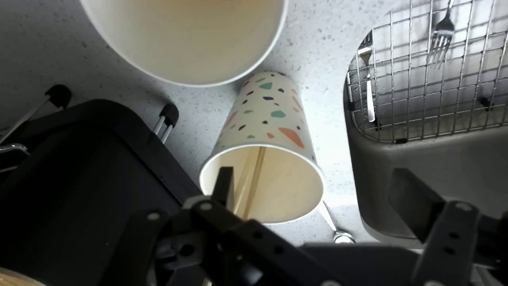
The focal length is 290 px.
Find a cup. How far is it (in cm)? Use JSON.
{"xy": [265, 128], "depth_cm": 18.9}
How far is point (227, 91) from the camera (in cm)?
27.9
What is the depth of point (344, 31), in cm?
23.2
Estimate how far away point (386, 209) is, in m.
0.497
